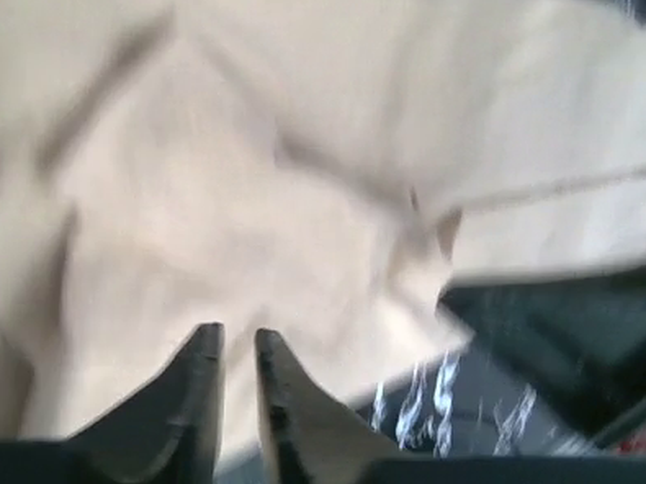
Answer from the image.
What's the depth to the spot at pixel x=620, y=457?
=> The spot at pixel x=620, y=457 sits about 3.5 centimetres away.
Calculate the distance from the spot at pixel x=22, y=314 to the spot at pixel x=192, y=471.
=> Around 15.0 centimetres.
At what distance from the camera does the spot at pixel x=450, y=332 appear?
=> About 41.9 centimetres.
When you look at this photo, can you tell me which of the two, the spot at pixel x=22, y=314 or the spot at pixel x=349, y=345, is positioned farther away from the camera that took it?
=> The spot at pixel x=349, y=345, I'd say.
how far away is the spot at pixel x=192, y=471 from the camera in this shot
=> Roughly 7.9 centimetres from the viewpoint.
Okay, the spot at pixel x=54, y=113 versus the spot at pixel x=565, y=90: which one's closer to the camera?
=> Pretty sure it's the spot at pixel x=54, y=113.
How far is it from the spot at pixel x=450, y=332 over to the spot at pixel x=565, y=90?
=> I'd say 16.7 centimetres.
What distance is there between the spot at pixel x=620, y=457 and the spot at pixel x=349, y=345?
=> roughly 31.1 centimetres
